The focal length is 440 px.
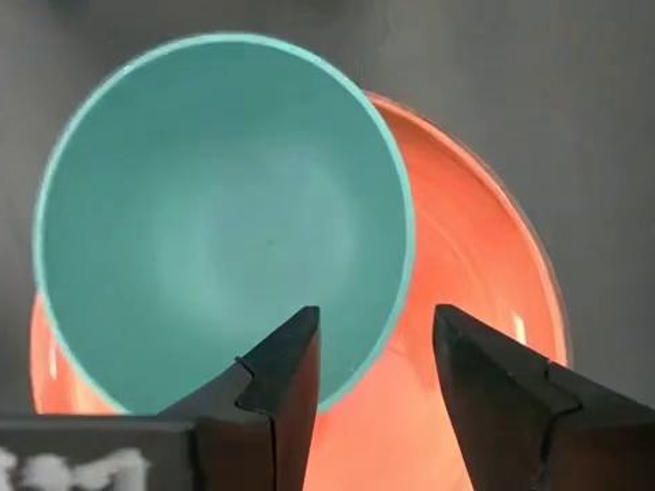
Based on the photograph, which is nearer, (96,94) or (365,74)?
(96,94)

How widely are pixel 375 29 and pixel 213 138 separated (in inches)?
4.29

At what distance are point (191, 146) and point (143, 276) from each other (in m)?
0.066

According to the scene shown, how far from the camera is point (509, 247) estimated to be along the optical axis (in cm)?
19.7

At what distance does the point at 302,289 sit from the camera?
0.706ft

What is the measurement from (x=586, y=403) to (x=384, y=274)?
4.58 inches

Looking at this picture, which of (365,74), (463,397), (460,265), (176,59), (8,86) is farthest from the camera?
(8,86)

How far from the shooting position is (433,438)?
0.680 ft

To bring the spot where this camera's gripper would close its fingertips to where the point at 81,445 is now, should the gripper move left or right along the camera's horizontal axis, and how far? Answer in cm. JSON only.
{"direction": "left", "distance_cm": 3.2}

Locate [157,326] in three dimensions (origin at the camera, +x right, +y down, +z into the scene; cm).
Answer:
(-7.9, 3.8, 20.5)

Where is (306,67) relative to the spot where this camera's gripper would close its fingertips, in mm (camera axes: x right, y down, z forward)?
(-20, -86, 58)

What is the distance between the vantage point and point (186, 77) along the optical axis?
0.610ft

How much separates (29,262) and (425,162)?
25.3cm

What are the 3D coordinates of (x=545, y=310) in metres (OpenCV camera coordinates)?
(0.095, 0.028, 0.191)

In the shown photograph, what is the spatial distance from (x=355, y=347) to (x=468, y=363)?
0.090 meters

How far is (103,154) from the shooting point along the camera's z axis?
0.626 feet

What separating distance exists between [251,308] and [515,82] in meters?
0.176

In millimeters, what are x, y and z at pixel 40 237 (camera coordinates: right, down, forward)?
(-114, -3, 176)

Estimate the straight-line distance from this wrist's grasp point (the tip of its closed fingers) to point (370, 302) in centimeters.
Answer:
7.2

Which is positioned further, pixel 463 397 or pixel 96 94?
pixel 96 94

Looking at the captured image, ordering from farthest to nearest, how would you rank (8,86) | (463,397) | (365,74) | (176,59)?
(8,86) → (365,74) → (176,59) → (463,397)

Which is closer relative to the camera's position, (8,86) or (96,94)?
(96,94)

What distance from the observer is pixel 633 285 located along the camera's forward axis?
206 mm

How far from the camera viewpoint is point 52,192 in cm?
17.9

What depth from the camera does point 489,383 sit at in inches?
2.95

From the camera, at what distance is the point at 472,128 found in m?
0.226

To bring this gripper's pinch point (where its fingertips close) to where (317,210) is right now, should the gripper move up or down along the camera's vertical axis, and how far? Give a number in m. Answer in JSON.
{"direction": "up", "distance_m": 0.036}
